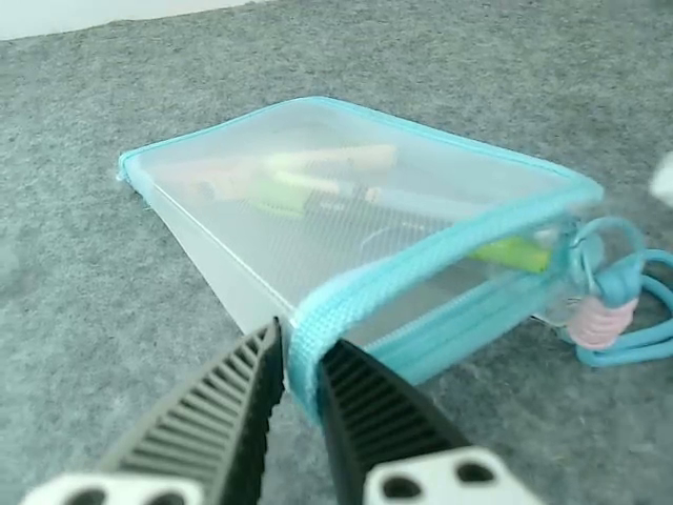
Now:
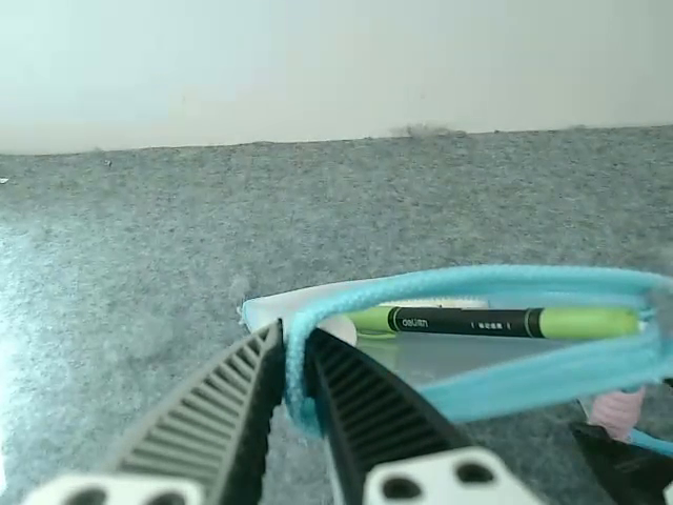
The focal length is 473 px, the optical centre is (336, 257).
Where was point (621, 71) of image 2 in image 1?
out of view
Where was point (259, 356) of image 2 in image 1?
on the gripper
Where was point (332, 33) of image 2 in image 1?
out of view
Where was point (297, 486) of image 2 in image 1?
hidden
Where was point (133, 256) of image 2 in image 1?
out of view
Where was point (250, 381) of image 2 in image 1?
on the gripper
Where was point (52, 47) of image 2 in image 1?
out of view
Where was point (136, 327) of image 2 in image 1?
out of view
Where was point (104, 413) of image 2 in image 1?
out of view
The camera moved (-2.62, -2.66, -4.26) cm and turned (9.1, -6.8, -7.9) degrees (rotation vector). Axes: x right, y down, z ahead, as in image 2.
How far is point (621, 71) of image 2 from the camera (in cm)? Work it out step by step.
Same point in image 1: out of view, so can't triangulate
Depth by eye: about 39.0 cm
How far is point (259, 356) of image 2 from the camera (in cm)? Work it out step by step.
Same point in image 1: it moves with the camera, so can't triangulate
Depth by eye: about 11.3 cm
